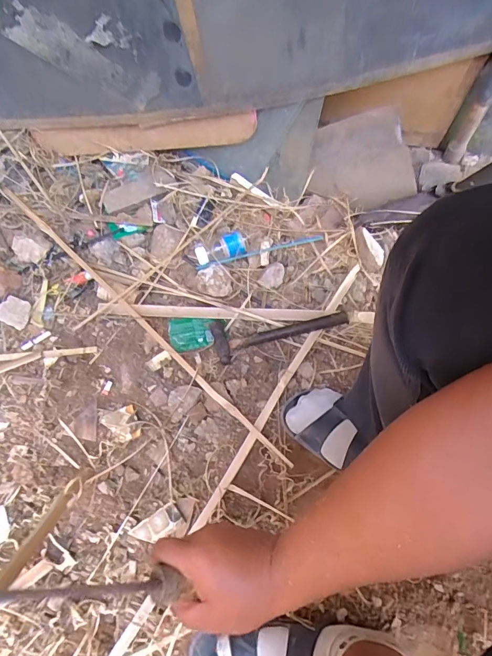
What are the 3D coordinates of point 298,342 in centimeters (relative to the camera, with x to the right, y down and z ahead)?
(9.1, 2.5, 69.9)

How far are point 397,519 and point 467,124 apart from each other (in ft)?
2.59

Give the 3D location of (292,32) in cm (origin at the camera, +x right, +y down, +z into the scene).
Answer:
(7.4, -47.1, 63.6)

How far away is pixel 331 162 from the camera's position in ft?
2.45

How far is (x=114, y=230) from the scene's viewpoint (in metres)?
0.75

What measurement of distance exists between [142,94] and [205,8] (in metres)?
0.20

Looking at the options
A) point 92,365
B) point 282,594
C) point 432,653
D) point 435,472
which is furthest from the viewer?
point 92,365

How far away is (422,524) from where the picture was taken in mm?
249

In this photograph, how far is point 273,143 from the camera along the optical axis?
71.9cm

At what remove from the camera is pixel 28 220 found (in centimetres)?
75.4

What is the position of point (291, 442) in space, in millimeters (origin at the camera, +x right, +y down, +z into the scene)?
(72, 182, 633)

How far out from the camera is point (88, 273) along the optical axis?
0.73 metres

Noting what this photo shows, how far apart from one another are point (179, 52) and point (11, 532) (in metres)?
0.75

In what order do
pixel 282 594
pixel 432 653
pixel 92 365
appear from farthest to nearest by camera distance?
1. pixel 92 365
2. pixel 432 653
3. pixel 282 594

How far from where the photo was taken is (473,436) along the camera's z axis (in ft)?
0.77

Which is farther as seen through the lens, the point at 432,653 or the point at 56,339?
the point at 56,339

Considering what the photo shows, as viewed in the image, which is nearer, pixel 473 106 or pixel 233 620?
pixel 233 620

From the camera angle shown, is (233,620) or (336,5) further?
(336,5)

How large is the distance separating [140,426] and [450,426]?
0.49m

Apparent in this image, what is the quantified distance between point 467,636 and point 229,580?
16.57 inches

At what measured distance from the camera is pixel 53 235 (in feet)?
2.44

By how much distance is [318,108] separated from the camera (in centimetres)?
66.9

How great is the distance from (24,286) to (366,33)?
715 mm
